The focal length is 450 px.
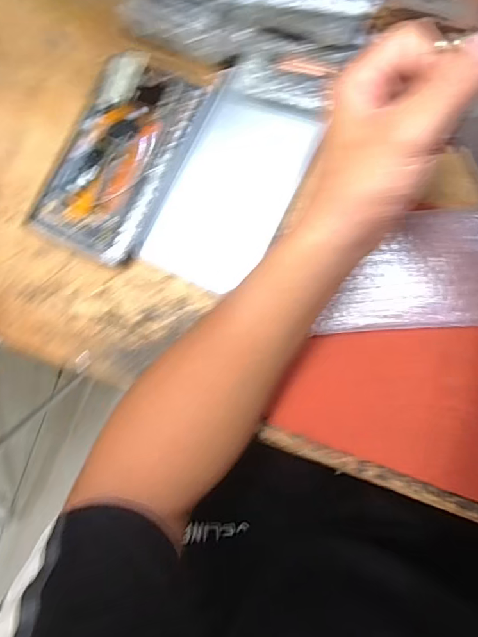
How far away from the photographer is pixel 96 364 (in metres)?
0.379

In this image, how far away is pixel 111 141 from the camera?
36.0 centimetres

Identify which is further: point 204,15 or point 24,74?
point 24,74

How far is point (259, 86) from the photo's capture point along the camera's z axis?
0.336m

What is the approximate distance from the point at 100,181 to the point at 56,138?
0.271 ft

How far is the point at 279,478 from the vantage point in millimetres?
484

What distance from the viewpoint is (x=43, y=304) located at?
15.22 inches

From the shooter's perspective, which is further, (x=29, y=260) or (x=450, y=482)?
(x=29, y=260)

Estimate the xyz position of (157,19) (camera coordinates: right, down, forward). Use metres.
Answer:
(-0.063, -0.233, 0.321)

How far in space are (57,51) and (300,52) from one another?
0.242 m

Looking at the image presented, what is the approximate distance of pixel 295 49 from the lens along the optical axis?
0.310m

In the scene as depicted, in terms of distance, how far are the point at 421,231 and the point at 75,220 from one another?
0.280 metres

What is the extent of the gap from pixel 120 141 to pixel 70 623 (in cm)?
31.9

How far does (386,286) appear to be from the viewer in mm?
340

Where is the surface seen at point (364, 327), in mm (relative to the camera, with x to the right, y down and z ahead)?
(96, 4, 344)

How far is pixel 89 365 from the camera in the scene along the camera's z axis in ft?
1.245

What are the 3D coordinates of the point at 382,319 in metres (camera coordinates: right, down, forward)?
(0.109, -0.002, 0.341)

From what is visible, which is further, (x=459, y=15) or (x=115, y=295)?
(x=115, y=295)

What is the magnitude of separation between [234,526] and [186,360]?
25.1cm

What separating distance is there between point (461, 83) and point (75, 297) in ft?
1.055

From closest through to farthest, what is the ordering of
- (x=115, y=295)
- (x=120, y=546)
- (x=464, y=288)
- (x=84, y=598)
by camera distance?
1. (x=84, y=598)
2. (x=120, y=546)
3. (x=464, y=288)
4. (x=115, y=295)

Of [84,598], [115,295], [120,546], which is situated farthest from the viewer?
[115,295]

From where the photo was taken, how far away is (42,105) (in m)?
0.396
